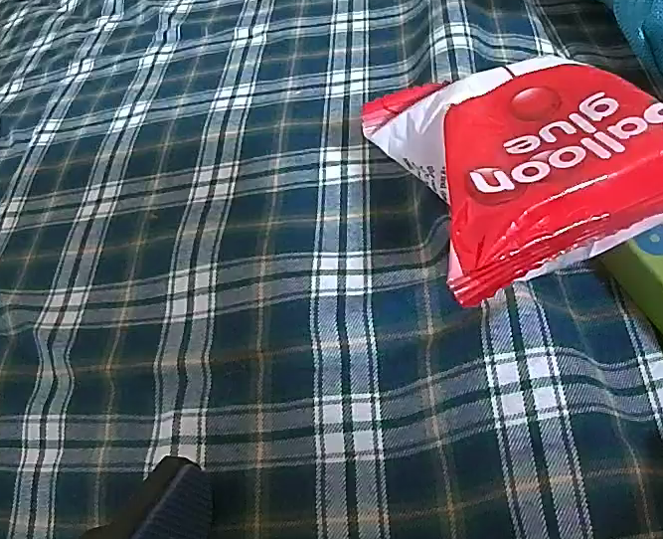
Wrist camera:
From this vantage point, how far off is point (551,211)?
Approx. 10.1 cm.

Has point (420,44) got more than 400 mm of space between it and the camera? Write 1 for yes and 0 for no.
0

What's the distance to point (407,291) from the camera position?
Approx. 13.5 cm.

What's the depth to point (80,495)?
Approx. 12.2 cm.

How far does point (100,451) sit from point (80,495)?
Approx. 1.1 cm.

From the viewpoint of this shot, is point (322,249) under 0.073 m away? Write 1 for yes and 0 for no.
0

